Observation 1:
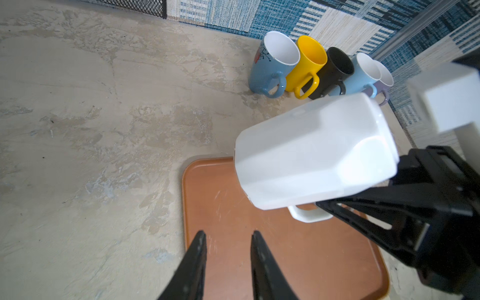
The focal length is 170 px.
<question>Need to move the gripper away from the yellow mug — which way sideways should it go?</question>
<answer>Left.</answer>
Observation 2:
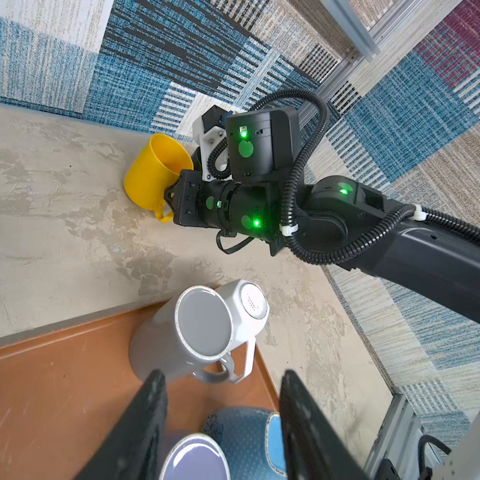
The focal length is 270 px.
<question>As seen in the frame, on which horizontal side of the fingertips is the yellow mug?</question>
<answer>Left.</answer>
